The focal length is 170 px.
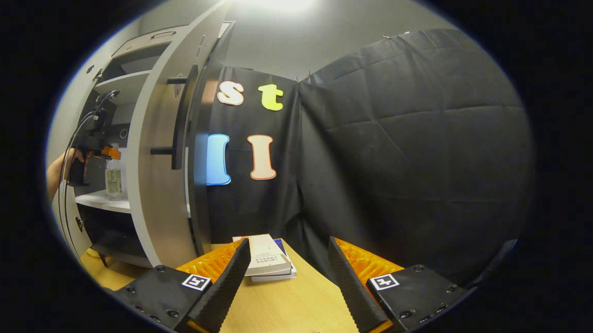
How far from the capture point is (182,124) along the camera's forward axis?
147 millimetres

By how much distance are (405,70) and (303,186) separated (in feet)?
3.20

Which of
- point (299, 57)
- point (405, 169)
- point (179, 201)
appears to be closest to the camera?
point (179, 201)

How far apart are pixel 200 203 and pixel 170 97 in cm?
35.8

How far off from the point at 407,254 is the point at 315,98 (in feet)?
3.85

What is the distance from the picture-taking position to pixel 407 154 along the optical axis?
0.56 m

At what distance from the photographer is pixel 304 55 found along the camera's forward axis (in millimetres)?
1289

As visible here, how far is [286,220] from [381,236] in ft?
2.02

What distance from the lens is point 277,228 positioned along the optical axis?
0.99 metres

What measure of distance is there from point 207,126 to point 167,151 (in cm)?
51.5

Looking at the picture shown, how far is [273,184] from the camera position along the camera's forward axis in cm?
101.1

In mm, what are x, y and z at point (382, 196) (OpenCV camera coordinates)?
(386, 150, 650)

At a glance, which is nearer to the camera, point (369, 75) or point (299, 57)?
point (369, 75)

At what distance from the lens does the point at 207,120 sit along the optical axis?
21.09 inches

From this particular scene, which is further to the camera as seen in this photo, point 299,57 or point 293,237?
point 299,57

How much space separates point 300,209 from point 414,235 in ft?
2.39

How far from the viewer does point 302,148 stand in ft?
3.62

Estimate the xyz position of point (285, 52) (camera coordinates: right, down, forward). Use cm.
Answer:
(-9.3, -128.9, 125.1)

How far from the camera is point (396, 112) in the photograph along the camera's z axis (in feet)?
1.94

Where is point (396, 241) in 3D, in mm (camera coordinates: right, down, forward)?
(451, 370, 556)

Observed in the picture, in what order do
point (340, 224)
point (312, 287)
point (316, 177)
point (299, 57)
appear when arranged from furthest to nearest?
point (299, 57) > point (316, 177) > point (340, 224) > point (312, 287)

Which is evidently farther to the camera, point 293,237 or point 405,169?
point 293,237

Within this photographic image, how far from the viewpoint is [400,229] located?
55.6 centimetres
